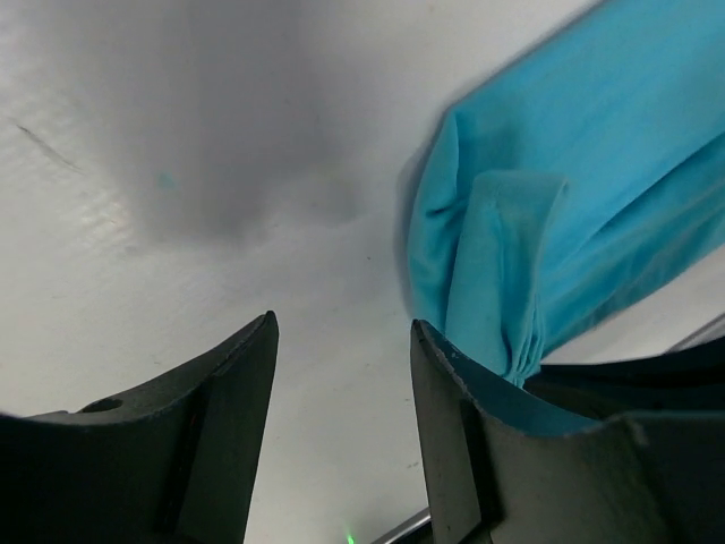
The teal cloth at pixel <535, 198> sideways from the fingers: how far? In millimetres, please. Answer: Best guess: 78 mm to the right.
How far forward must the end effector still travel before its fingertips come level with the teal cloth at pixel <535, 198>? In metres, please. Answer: The teal cloth at pixel <535, 198> is 0.063 m ahead.
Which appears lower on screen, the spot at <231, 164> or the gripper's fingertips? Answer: In the shot, the gripper's fingertips appear lower than the spot at <231, 164>.
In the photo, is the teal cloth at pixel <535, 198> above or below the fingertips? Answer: In the photo, the teal cloth at pixel <535, 198> is above the fingertips.
